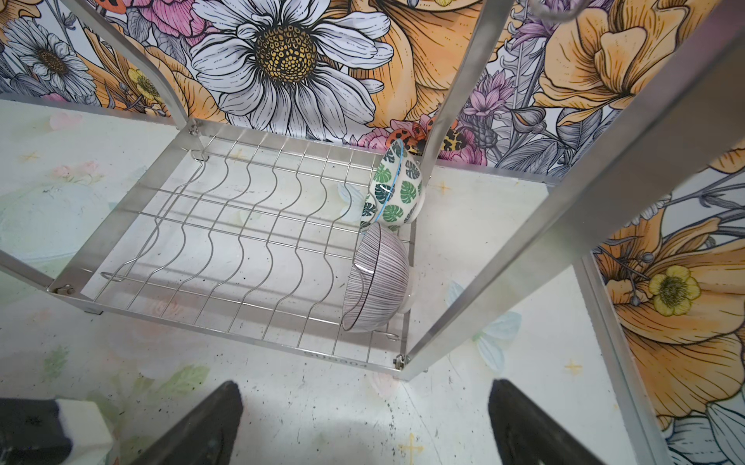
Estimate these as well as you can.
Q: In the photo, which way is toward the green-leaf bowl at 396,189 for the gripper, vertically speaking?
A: up
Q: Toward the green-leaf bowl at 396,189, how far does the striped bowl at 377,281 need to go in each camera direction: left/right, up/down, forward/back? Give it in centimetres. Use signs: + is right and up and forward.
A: (+2.4, +8.7, +6.1)
